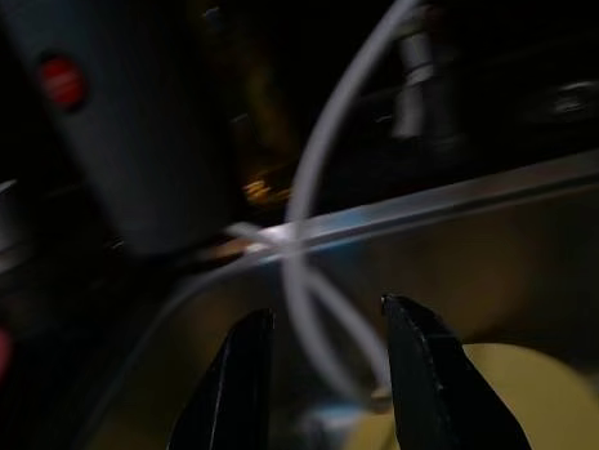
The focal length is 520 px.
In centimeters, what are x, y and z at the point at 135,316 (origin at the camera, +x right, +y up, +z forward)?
(-12.4, -6.9, 38.5)

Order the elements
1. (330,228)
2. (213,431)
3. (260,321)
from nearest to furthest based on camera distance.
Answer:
(213,431) → (260,321) → (330,228)

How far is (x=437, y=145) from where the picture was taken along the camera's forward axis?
1.362 ft

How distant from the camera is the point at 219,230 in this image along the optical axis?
0.440 meters

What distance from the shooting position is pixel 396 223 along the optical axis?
399mm

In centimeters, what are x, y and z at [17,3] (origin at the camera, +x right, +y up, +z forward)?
(-20.2, 15.8, 36.8)

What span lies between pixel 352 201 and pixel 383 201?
1.04 inches

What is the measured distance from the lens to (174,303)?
417 millimetres

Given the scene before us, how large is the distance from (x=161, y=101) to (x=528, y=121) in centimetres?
28.0

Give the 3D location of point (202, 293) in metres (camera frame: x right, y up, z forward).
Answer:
(-0.081, -0.056, 0.427)

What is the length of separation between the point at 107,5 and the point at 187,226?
173 millimetres

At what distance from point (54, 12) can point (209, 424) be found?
0.377 metres

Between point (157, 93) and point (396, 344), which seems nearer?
point (396, 344)

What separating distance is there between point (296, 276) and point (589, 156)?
0.221 metres

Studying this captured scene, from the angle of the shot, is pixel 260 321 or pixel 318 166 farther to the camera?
pixel 318 166

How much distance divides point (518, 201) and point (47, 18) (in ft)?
1.176

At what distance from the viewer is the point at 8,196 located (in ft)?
1.727

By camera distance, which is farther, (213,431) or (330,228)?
(330,228)

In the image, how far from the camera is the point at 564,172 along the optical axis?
0.364m

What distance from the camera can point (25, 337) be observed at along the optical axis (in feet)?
1.226

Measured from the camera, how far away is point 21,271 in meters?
0.516

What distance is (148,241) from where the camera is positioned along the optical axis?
432 millimetres

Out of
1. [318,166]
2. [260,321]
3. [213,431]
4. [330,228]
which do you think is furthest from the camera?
[330,228]
